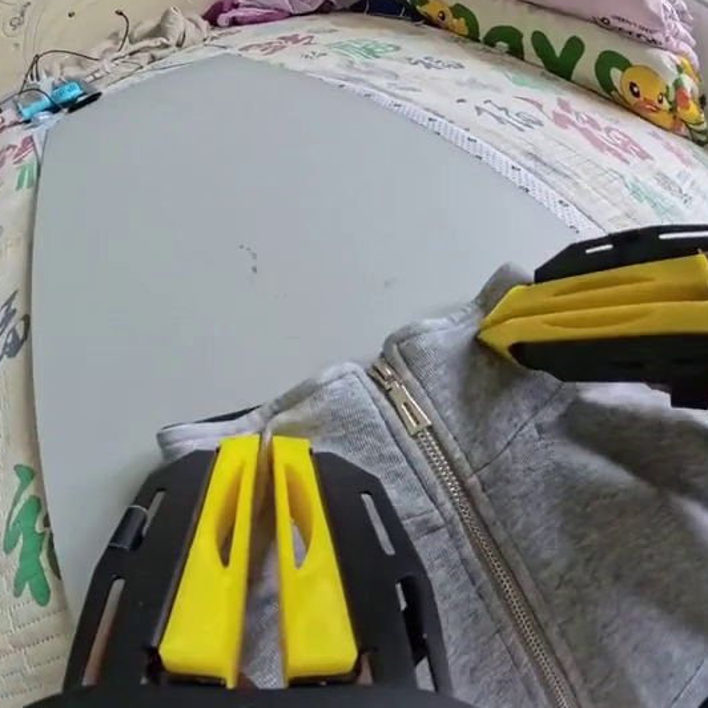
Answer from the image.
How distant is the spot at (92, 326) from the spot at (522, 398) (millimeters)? Approx. 282 mm.
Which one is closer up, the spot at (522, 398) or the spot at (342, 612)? The spot at (342, 612).
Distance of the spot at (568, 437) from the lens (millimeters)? Approx. 185 mm.
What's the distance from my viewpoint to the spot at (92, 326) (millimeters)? Approx. 224 mm.
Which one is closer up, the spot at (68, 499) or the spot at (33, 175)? The spot at (68, 499).
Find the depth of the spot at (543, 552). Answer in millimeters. Approx. 150 mm.
